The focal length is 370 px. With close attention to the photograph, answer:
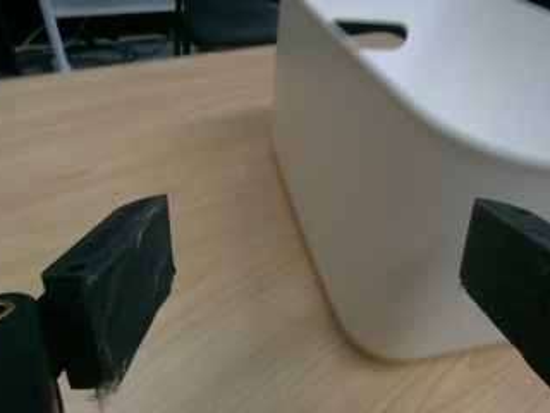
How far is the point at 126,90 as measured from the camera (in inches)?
16.44

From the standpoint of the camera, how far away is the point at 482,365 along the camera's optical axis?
21.4 centimetres

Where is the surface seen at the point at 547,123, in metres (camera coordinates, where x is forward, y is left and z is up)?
(0.256, -0.192, 0.059)

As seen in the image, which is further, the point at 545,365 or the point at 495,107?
the point at 495,107

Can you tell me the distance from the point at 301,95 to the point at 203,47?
948 millimetres

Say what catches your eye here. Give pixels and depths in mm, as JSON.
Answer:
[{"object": "bin wall", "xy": [451, 172], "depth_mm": 121}]

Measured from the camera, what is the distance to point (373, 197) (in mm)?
170

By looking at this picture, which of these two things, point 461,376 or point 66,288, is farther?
point 461,376

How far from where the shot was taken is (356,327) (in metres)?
0.21

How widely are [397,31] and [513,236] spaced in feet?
1.00

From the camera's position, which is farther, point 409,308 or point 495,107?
point 495,107

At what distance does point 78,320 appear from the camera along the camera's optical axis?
6.4cm

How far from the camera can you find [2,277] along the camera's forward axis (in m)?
0.23

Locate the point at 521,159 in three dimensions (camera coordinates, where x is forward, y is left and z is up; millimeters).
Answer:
(106, -71, 14)

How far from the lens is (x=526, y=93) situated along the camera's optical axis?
269 mm

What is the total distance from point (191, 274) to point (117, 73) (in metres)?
0.32

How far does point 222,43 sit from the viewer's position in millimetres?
1088

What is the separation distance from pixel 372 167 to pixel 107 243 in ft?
0.41
